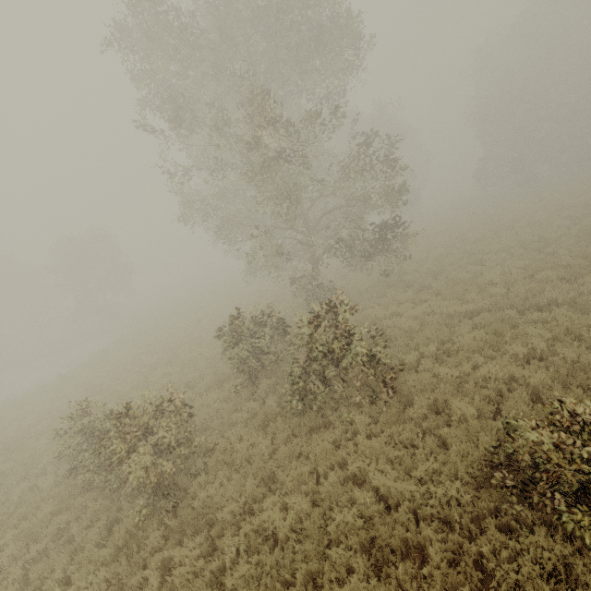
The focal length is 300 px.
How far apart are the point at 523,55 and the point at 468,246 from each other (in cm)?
2948

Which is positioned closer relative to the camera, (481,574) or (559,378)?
(481,574)

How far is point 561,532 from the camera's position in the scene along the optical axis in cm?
446

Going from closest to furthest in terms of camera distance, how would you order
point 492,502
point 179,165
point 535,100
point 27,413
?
point 492,502 → point 179,165 → point 27,413 → point 535,100

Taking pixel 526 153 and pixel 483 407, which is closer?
pixel 483 407

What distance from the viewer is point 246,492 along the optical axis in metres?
6.43

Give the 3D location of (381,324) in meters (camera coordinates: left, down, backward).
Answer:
(-3.47, 1.17, -11.88)

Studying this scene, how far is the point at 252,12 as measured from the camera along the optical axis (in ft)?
41.1

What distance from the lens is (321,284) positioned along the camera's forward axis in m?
15.9

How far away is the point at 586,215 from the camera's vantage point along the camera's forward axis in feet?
54.5

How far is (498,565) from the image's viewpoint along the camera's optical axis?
13.7 ft

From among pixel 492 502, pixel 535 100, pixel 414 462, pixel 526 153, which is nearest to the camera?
pixel 492 502

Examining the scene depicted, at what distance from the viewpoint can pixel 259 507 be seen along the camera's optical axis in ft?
20.6

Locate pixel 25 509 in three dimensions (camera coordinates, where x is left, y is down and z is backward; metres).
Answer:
(8.00, 6.33, -8.75)

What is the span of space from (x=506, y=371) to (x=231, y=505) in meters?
7.18

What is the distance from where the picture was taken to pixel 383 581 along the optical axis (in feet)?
14.4

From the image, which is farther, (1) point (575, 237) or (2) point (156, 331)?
(2) point (156, 331)

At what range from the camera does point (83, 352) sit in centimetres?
2802

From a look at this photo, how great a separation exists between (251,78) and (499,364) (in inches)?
497

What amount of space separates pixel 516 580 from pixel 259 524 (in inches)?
164
